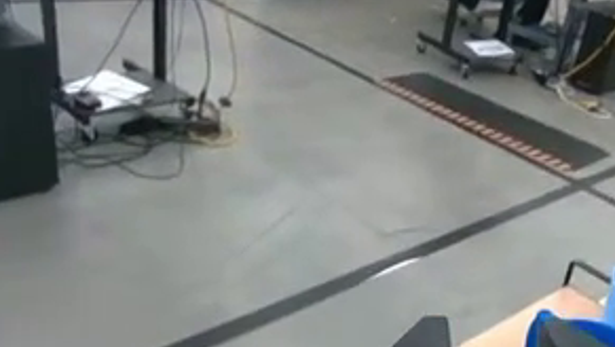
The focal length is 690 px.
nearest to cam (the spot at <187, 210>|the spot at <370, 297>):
The spot at <370, 297>
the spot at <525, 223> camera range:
8 feet
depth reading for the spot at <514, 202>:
9 feet
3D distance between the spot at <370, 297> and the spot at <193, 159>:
3 feet
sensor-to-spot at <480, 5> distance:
16 feet
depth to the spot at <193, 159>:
9 feet
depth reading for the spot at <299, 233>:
8 feet
